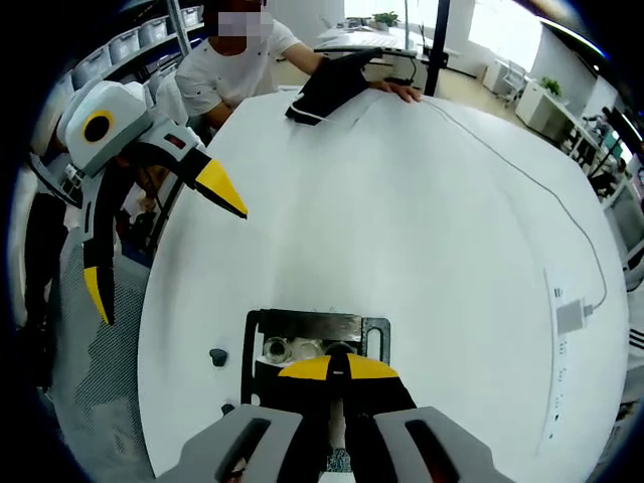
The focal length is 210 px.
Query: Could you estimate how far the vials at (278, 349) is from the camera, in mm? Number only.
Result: 143
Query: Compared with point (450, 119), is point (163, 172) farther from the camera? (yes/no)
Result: Yes.
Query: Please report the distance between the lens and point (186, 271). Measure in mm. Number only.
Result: 223
